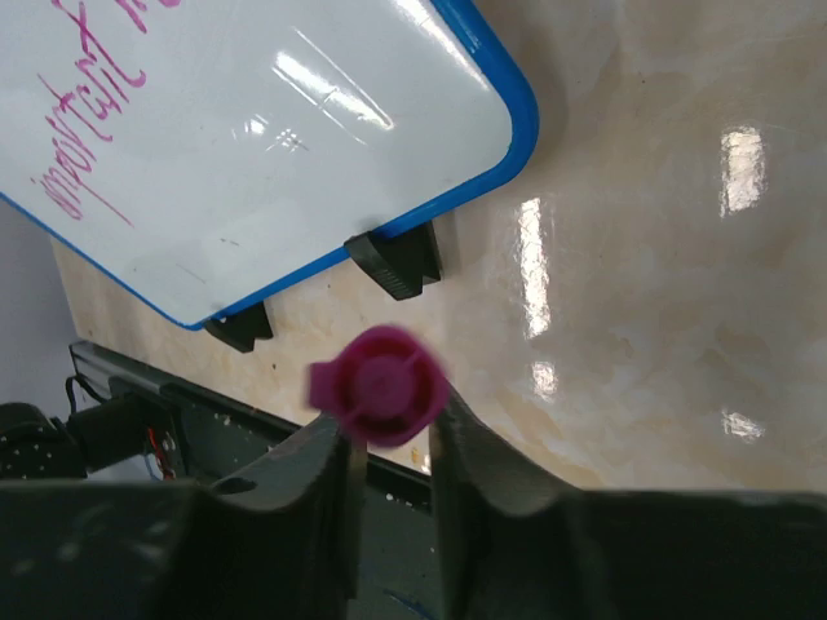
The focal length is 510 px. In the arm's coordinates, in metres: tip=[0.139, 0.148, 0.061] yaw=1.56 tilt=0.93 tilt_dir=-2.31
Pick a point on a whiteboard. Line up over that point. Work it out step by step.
Whiteboard: at (204, 145)
Where the gripper would land: (507, 338)
Offset right in the image ≈ -0.088 m
Offset up in the image ≈ 0.067 m
Image right, in the arm's axes = (cos(yaw), sin(yaw)) = (cos(1.56), sin(1.56)) = (0.011, 1.000)
Image up, in the arm's axes = (-sin(yaw), cos(yaw)) = (-1.000, 0.011)
Move = offset right × image right + offset up × image up = -0.088 × (0.011, 1.000) + 0.067 × (-1.000, 0.011) = (-0.068, -0.087) m
Goal = tip + move = (0.139, 0.148) + (-0.068, -0.087) = (0.071, 0.061) m
Length of the move = √((-0.068)² + (-0.087)²) = 0.110 m
Lined up before moving (within 0.02 m)? 0.110 ≥ 0.02, so no
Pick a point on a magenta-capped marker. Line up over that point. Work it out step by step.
Magenta-capped marker: at (383, 386)
Where the gripper would land: (507, 338)
Offset right in the image ≈ 0.038 m (measured parallel to the ground, though from here the point appears left of the landing spot)
Offset up in the image ≈ 0.026 m (measured parallel to the ground, though from here the point appears below the landing spot)
Image right, in the arm's axes = (cos(yaw), sin(yaw)) = (cos(1.56), sin(1.56)) = (0.011, 1.000)
Image up, in the arm's axes = (-sin(yaw), cos(yaw)) = (-1.000, 0.011)
Move = offset right × image right + offset up × image up = 0.038 × (0.011, 1.000) + 0.026 × (-1.000, 0.011) = (-0.026, 0.038) m
Goal = tip + move = (0.139, 0.148) + (-0.026, 0.038) = (0.113, 0.186) m
Length of the move = √((-0.026)² + 0.038²) = 0.046 m
Lined up before moving (within 0.02 m)? 0.046 ≥ 0.02, so no
